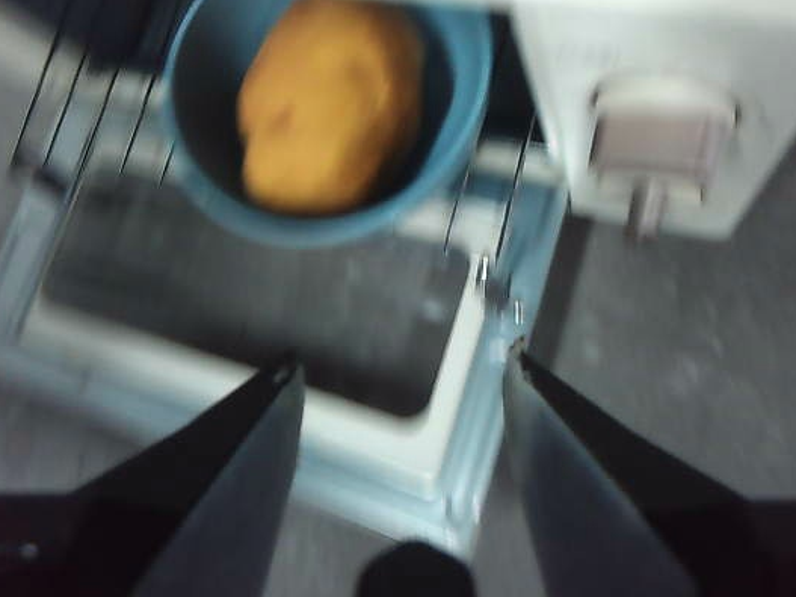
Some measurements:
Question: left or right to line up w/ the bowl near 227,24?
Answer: left

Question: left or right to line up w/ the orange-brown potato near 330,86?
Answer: left

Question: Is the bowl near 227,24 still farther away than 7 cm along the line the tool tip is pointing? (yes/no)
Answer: yes

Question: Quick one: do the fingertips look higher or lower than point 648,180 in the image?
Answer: lower

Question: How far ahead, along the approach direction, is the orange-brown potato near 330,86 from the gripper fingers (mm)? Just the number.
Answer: 112

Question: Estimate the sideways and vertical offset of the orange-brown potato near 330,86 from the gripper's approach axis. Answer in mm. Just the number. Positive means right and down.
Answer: (-24, -37)

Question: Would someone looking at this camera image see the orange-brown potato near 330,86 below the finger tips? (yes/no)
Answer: no

